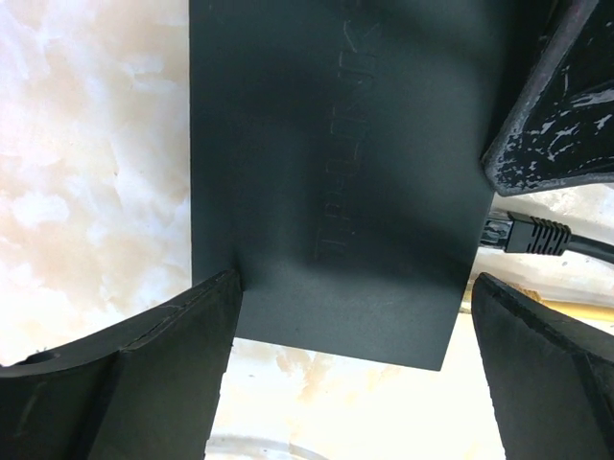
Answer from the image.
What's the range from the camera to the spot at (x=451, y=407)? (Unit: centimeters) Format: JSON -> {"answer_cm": 19.5}
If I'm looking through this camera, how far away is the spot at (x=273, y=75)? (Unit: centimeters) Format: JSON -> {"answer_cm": 12.3}
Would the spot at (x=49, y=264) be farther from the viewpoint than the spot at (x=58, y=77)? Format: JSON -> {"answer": true}
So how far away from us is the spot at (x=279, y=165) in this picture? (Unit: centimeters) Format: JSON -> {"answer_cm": 13.4}
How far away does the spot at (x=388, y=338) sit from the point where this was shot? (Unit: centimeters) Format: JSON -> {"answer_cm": 15.3}
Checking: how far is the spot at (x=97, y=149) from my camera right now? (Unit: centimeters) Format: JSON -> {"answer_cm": 17.2}
